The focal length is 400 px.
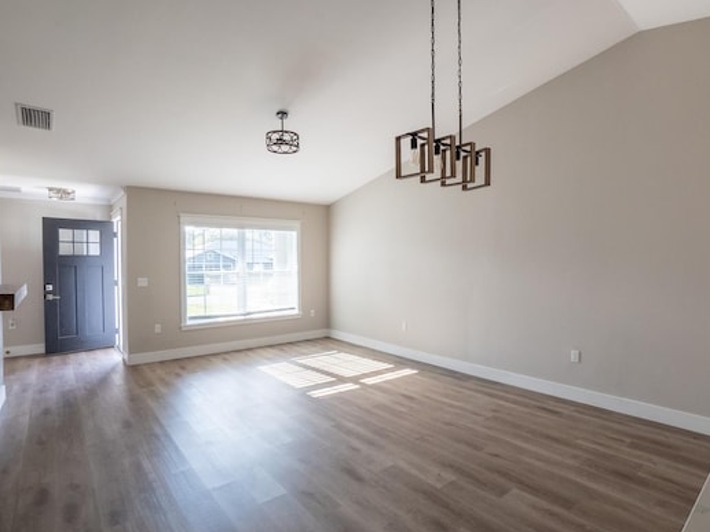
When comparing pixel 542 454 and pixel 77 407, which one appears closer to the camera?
pixel 542 454

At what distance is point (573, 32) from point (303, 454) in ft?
13.5

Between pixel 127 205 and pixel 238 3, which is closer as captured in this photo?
pixel 238 3

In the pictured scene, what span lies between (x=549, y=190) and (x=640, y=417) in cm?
233

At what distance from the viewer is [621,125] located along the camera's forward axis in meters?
3.53

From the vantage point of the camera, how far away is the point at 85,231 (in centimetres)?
680

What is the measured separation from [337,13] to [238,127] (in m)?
1.84

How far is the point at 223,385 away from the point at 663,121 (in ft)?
16.8

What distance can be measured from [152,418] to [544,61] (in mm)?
4947

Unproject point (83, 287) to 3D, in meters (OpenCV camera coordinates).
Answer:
(-4.32, 0.36, 6.74)

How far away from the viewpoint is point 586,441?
300 cm

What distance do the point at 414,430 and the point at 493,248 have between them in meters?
2.33

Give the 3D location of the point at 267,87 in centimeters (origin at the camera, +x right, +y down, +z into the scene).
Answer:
(-77, -161, 368)

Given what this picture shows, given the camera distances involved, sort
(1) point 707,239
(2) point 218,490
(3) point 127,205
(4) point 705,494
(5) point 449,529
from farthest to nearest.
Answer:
(3) point 127,205 > (1) point 707,239 > (2) point 218,490 > (5) point 449,529 > (4) point 705,494

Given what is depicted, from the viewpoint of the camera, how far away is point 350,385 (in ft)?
15.0

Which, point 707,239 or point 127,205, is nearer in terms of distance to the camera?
point 707,239

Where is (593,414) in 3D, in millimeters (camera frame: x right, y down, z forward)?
(2223, 1382, 3528)

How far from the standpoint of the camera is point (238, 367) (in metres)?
5.43

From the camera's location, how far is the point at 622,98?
3521mm

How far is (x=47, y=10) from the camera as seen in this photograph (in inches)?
106

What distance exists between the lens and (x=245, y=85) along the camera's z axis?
3628mm

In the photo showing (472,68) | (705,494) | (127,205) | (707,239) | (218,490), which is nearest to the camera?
(705,494)

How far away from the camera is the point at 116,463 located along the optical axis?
2.95m
